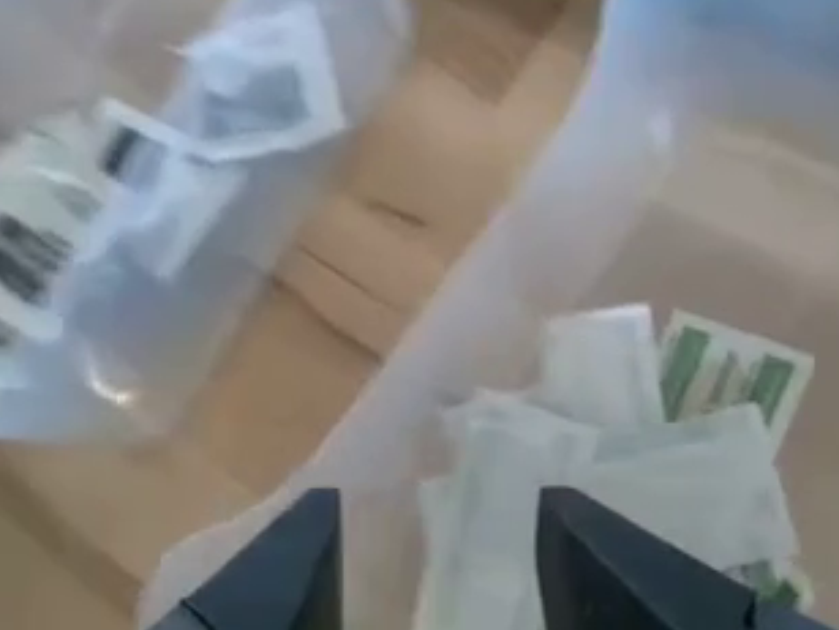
How wide must the gripper open to fit around the thin white packet at (600, 345)? Reply in plain English.
The estimated width of the thin white packet at (600, 345) is 0.029 metres.
depth from camera for the thin white packet at (600, 345)
Reply in plain English.
In camera coordinates, the thin white packet at (600, 345) has a depth of 0.225 metres.
